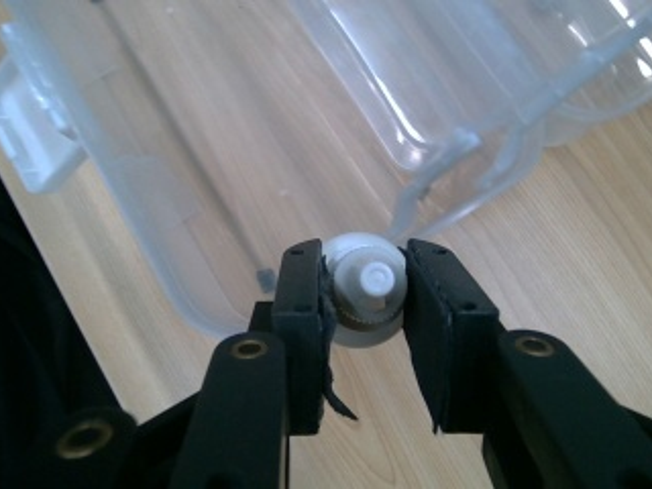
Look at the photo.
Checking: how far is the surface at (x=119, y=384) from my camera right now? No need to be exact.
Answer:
27 centimeters
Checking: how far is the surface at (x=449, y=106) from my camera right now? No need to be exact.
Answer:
31 centimeters
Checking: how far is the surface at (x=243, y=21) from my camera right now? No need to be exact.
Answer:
32 centimeters
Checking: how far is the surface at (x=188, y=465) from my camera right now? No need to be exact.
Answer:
5 centimeters
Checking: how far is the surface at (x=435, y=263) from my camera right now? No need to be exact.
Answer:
9 centimeters
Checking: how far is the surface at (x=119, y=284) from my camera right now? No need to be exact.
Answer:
29 centimeters
